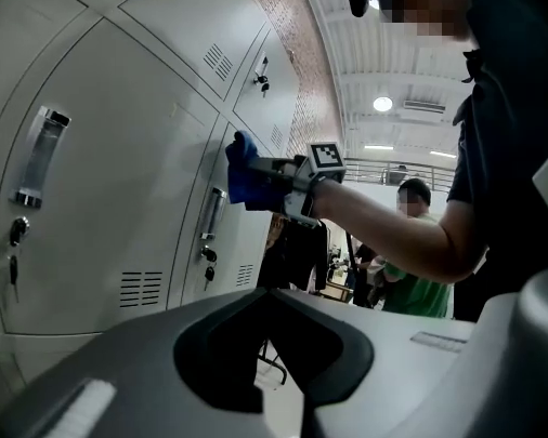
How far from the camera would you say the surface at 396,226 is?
Approximately 241 mm
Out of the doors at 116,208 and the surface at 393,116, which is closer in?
The doors at 116,208
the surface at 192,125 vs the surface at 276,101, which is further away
The surface at 276,101
